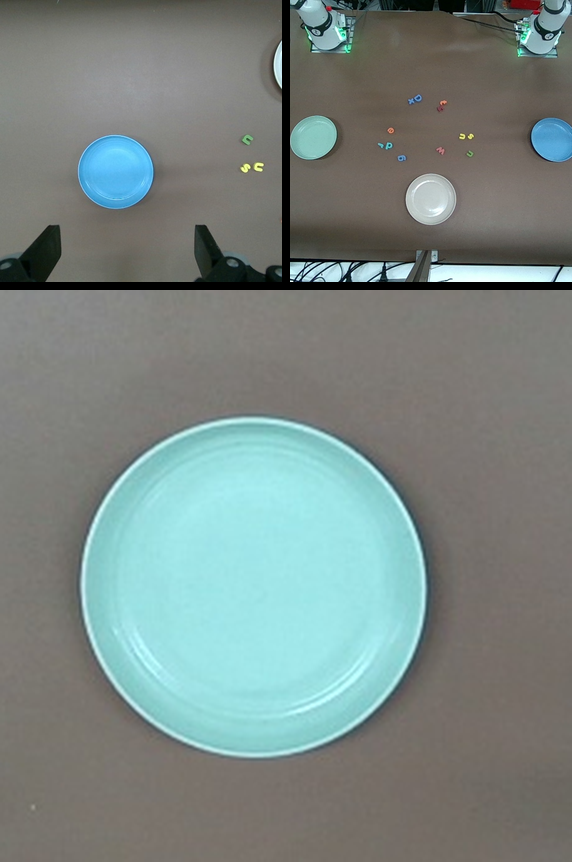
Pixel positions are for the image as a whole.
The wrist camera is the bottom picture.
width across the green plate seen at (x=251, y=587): 20.0 cm
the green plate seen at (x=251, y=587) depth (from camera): 57.4 cm
